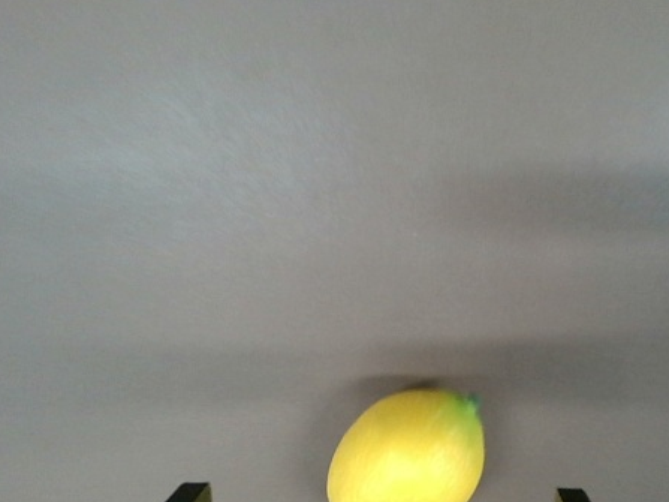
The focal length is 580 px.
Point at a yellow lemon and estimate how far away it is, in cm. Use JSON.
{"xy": [407, 463], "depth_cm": 23.2}
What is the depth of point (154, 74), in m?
0.241
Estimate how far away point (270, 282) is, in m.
0.258
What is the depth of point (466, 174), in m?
0.245
